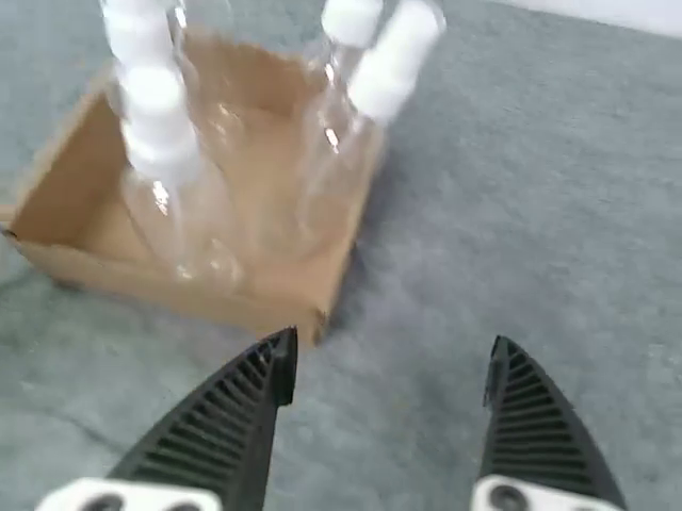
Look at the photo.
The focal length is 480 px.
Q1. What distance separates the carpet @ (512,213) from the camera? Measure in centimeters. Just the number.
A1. 30.5

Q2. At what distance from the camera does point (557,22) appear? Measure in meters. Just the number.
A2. 0.390

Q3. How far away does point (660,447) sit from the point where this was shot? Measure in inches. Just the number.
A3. 9.8

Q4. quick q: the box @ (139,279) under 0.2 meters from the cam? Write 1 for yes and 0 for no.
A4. 0

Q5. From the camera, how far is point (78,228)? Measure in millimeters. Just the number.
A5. 274

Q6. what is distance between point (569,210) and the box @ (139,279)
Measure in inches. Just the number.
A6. 10.2

